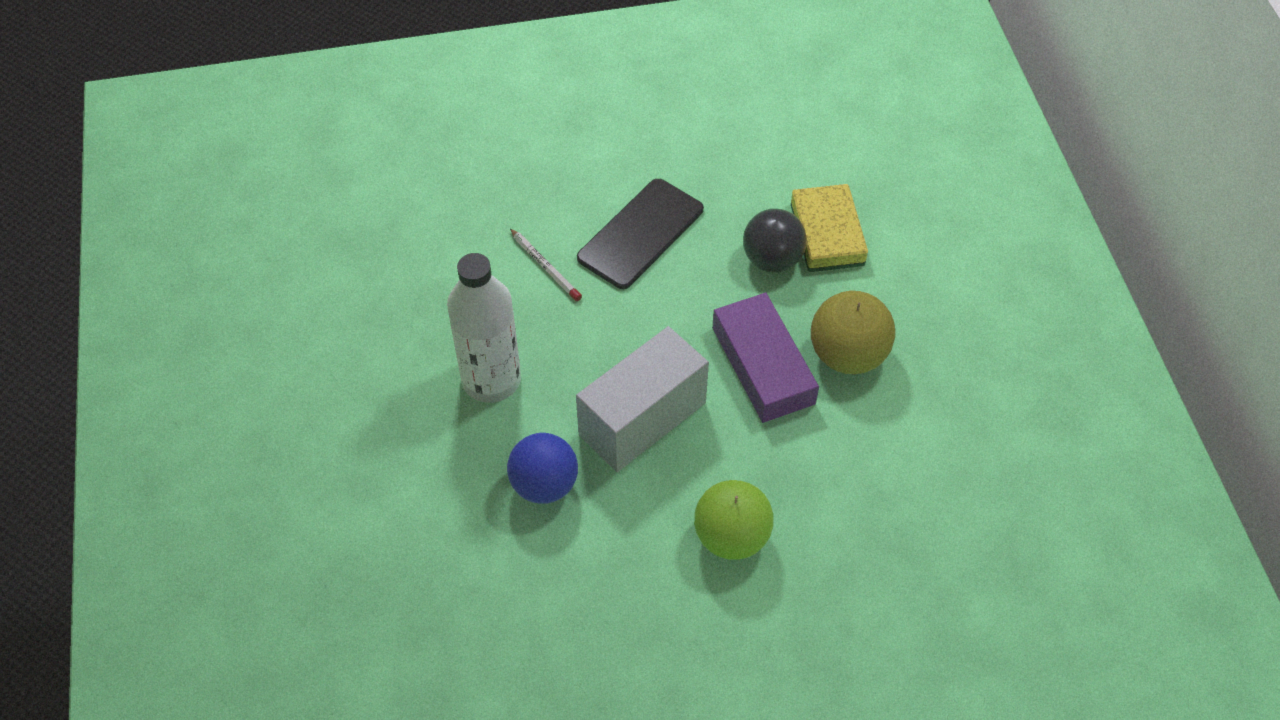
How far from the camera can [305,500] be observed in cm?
136.0

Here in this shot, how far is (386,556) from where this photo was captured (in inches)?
52.25

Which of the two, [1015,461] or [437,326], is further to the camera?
[437,326]

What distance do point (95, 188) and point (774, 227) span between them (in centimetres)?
75.0

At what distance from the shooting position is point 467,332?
1323mm

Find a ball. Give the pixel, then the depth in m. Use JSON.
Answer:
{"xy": [542, 468], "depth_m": 1.308}

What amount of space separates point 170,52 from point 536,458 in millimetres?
1984

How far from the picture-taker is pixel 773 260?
1.47 metres

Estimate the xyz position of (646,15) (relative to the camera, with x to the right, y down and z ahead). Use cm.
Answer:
(0.8, -41.7, 172.9)

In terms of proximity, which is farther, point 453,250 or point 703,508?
point 453,250

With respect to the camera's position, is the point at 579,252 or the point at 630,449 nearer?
the point at 630,449

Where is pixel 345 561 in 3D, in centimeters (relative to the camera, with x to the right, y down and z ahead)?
(-27.3, 18.7, 132.4)

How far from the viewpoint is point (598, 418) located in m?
1.33

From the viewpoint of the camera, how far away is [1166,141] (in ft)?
4.83

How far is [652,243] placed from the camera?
1.52m

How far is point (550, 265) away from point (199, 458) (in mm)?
404

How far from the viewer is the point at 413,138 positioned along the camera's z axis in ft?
5.31

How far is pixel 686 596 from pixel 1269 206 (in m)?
0.64
